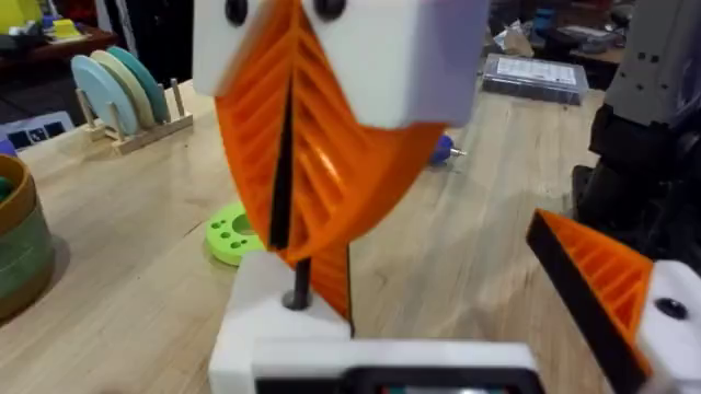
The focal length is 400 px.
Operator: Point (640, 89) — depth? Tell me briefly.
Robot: 34.9 cm, roughly.
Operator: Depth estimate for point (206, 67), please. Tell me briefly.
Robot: 15.3 cm.
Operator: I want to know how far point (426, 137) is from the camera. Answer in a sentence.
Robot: Its depth is about 11.3 cm.
